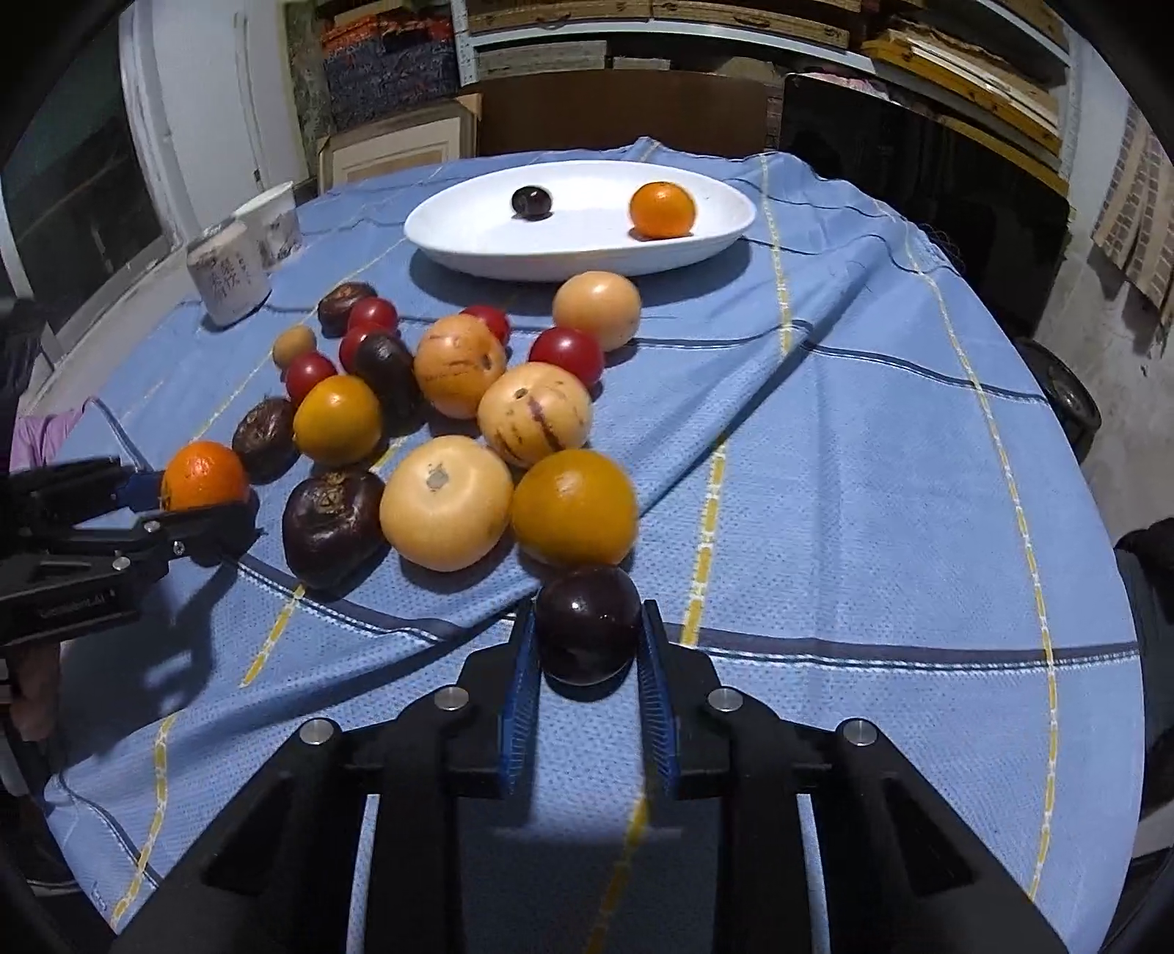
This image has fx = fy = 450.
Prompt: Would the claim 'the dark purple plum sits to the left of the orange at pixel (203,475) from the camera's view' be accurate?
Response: No

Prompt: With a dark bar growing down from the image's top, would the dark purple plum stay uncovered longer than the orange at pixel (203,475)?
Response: Yes

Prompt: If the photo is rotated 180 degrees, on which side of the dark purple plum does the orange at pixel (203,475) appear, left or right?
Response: Right

